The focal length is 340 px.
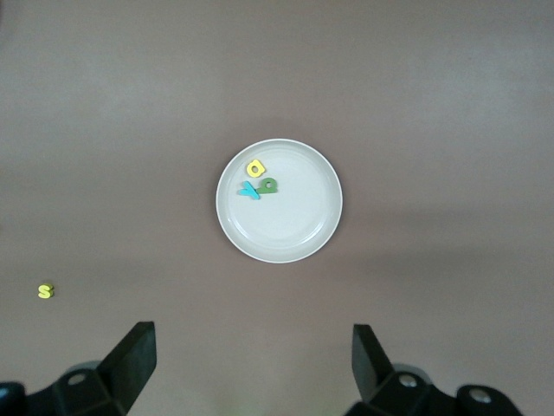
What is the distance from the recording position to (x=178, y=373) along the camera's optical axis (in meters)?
0.616

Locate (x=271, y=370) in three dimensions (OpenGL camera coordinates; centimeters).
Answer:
(-1.5, -29.7, -61.4)

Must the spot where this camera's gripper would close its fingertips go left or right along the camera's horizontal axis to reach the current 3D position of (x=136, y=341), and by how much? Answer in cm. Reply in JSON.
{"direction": "left", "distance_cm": 4.5}

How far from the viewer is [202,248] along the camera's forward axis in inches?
22.29

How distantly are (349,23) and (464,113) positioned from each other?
227 millimetres

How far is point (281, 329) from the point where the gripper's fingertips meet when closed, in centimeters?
46.0

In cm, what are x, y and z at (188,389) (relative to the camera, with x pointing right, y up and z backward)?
(-17.1, -33.8, -62.4)

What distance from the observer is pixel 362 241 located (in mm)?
563

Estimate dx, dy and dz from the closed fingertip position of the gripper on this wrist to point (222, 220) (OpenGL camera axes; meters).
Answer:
(-0.080, 0.042, -0.369)

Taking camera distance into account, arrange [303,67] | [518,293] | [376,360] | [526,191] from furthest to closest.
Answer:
[518,293]
[526,191]
[303,67]
[376,360]

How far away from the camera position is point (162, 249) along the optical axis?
0.567m

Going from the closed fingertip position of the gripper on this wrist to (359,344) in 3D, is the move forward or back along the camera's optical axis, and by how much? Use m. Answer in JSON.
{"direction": "back", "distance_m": 0.031}

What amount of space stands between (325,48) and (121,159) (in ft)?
1.192

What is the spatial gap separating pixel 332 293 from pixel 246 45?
0.425m

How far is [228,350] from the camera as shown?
60.6 cm

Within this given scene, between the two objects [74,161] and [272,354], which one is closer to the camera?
[74,161]

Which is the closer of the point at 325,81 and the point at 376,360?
the point at 376,360

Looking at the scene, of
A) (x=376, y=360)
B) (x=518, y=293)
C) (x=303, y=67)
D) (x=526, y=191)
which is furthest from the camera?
(x=518, y=293)

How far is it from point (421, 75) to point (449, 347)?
0.475 metres

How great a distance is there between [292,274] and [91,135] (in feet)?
1.300

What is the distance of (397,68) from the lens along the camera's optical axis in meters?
0.508

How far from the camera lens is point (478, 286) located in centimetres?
57.9

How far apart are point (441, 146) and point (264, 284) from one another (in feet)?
1.214

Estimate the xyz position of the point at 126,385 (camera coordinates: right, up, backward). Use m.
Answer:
(-0.055, -0.064, -0.121)

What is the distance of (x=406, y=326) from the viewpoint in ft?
1.951

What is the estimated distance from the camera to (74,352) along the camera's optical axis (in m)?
0.607
